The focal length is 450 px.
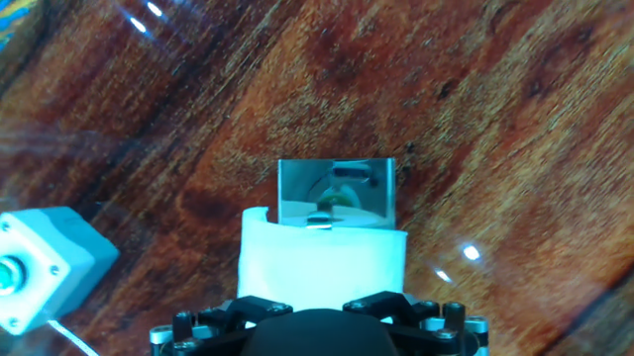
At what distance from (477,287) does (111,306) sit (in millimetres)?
326

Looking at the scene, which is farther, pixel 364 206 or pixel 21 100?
pixel 21 100

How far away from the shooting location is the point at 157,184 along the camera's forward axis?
403 millimetres

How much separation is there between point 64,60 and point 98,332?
0.251m

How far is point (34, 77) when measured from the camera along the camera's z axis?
1.354ft

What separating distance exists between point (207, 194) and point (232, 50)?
0.128 meters

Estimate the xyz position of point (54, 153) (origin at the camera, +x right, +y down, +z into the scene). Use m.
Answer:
(-0.244, -0.028, 0.412)

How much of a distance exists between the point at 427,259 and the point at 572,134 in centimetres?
15.6

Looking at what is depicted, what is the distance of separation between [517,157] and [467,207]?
5.8cm

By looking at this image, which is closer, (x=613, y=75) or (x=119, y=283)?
(x=613, y=75)

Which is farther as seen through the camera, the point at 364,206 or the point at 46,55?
the point at 46,55

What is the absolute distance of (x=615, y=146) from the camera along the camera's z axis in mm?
365

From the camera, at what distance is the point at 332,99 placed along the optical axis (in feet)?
1.267

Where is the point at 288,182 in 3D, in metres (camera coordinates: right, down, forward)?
(-0.028, -0.002, 0.389)

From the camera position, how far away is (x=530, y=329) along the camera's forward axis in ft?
1.236

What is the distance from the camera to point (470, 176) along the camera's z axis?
37.7 cm

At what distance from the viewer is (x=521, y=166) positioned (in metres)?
0.373

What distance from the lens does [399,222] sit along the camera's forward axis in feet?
1.260

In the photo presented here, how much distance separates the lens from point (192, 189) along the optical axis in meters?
0.400

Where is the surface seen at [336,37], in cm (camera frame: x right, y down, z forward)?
(1.3, -12.7, 38.4)

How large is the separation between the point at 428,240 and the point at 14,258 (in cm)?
32.6
